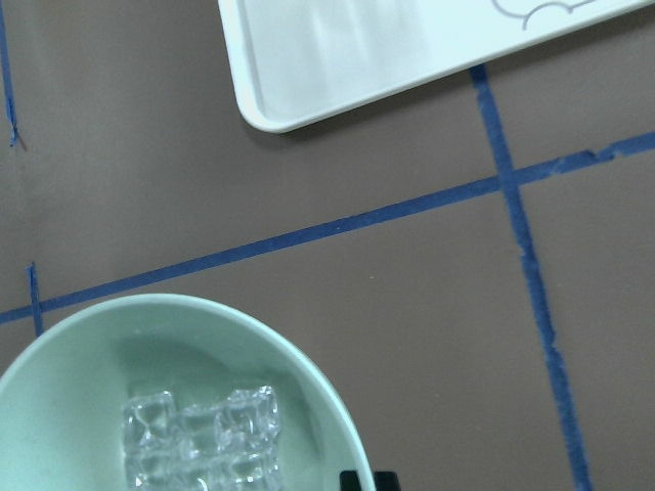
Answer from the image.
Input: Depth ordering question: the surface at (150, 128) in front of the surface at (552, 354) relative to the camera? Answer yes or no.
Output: no
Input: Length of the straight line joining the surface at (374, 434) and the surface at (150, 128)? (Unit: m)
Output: about 0.293 m
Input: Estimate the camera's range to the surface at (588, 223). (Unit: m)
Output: about 0.282 m
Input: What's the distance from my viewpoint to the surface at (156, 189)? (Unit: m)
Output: about 0.384 m
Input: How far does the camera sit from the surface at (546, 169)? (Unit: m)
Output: about 0.291 m
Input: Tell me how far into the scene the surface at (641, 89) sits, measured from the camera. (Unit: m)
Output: about 0.276 m
